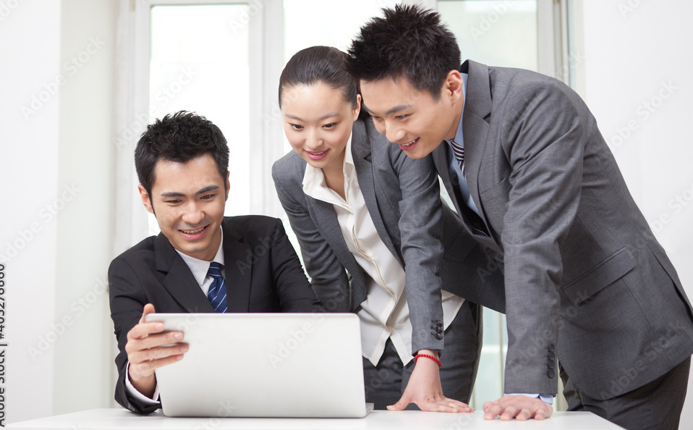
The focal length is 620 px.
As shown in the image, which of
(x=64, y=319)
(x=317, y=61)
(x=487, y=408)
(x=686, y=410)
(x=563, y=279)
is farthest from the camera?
(x=64, y=319)

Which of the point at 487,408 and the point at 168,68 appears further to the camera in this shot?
the point at 168,68

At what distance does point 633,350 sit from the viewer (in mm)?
1343

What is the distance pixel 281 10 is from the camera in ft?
11.3

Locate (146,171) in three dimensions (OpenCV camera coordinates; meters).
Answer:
(-0.54, -0.12, 1.67)

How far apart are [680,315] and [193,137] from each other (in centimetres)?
127

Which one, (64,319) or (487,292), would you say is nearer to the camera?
(487,292)

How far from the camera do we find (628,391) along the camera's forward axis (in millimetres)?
1388

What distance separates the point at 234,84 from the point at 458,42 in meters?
1.25

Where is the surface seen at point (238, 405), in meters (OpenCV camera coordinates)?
(-0.19, 0.34, 1.11)

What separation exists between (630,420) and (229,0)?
295 centimetres

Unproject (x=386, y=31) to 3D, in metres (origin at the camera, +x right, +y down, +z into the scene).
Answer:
(0.09, -0.41, 1.38)

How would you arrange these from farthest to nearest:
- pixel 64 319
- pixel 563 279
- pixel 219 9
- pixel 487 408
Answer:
pixel 219 9 → pixel 64 319 → pixel 563 279 → pixel 487 408

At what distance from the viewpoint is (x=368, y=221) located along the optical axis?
5.86 feet

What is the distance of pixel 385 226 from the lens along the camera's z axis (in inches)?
68.3

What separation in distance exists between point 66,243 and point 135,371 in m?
1.98

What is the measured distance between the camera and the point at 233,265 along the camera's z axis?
1726mm

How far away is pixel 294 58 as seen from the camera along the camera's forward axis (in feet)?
5.54

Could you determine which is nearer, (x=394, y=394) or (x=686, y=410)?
(x=394, y=394)

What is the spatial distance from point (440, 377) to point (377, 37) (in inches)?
37.6

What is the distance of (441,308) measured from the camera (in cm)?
152

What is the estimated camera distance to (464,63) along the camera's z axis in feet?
4.70

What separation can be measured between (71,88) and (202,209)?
68.0 inches
